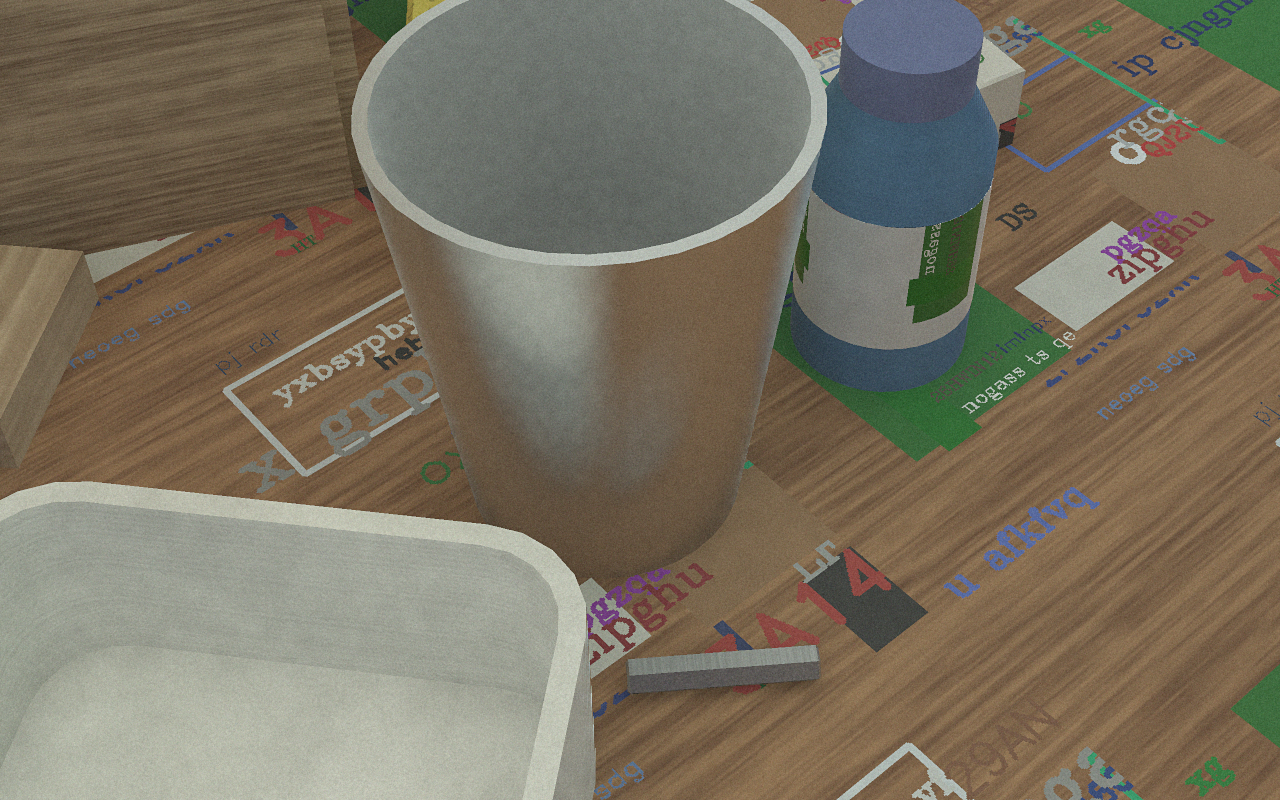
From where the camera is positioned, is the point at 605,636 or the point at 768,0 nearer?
the point at 605,636

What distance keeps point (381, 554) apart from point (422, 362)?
105mm

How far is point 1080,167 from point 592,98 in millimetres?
167

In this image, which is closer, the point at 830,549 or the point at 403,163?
the point at 403,163

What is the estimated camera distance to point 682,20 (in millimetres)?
366

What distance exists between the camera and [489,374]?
340 mm

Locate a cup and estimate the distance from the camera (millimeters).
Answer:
[595, 159], 393 millimeters

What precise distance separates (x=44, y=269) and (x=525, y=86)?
14.3 cm

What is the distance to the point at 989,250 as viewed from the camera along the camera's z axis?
1.524ft

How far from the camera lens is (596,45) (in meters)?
0.374

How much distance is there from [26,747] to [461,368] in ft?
0.398

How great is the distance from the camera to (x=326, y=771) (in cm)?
35.9

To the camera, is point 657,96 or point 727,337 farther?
point 657,96

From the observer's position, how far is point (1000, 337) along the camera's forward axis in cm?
44.3

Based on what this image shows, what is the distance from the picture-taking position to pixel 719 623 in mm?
386

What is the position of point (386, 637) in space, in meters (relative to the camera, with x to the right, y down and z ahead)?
(-0.052, 0.049, 0.364)

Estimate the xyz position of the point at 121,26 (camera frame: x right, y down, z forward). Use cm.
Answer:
(-12.4, -8.9, 42.4)

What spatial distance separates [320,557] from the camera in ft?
1.136
